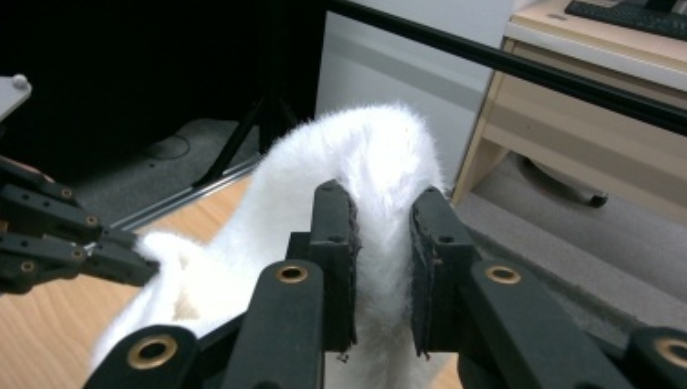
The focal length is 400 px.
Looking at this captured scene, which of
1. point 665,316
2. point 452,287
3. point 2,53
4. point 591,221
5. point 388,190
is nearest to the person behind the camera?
point 452,287

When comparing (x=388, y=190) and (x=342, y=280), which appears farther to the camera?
(x=388, y=190)

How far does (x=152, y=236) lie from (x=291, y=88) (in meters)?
1.362

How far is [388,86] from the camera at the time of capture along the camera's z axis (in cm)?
153.1

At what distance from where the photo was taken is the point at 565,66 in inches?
43.53

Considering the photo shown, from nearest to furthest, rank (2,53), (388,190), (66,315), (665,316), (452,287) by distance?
(452,287) < (388,190) < (66,315) < (2,53) < (665,316)

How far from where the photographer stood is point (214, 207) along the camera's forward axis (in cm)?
58.7

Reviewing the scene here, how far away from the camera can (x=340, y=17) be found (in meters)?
1.534

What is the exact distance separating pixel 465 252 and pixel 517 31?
4.089 feet

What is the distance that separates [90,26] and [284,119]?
0.699 meters

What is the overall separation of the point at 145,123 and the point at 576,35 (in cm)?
146.8

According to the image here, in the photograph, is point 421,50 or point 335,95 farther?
point 335,95

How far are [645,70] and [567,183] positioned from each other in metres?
0.781

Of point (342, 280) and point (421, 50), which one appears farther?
point (421, 50)

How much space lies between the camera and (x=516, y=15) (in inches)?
44.64

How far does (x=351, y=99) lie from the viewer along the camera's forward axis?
5.518 feet

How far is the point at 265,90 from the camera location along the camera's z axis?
4.904 ft

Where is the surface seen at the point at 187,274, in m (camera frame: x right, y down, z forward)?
(-0.083, 0.043, 0.211)

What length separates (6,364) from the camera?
15.24 inches

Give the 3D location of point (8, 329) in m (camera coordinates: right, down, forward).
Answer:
(-0.351, 0.141, 0.413)

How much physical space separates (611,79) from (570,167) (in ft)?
0.984

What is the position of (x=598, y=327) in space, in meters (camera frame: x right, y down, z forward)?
(0.774, 0.405, 1.210)

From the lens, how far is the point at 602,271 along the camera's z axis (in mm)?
1392
